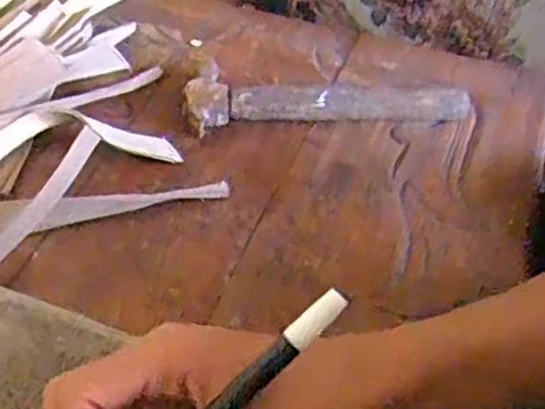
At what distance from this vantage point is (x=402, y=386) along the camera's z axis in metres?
0.312

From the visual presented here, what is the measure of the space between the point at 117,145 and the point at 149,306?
12.1cm

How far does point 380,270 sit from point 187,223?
4.97 inches

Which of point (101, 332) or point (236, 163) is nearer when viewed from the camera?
point (101, 332)

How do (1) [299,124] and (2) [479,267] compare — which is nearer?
(2) [479,267]

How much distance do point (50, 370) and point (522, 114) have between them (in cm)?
41.2

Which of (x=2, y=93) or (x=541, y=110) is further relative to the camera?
(x=541, y=110)

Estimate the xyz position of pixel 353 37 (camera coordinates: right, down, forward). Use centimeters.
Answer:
(7.3, -15.0, 65.6)

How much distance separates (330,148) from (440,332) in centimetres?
23.3

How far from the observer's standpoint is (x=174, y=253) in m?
0.451

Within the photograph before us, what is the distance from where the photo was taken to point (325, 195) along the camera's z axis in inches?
19.38

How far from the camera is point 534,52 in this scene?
614mm

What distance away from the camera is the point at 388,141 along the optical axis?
540 mm

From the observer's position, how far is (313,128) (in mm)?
539

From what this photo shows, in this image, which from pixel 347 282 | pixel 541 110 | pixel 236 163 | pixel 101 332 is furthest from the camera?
pixel 541 110

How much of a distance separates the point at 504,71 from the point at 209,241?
0.319 meters

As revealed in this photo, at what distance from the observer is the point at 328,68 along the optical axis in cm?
60.5

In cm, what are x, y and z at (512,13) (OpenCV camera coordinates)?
(19.8, -15.7, 60.0)

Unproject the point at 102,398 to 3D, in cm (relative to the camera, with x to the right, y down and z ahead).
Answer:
(-5.9, 6.8, 25.3)

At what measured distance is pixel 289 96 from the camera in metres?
0.542

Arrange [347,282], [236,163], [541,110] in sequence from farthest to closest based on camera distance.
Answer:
[541,110] > [236,163] > [347,282]

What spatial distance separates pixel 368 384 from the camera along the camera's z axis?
313 mm

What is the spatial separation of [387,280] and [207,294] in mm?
113
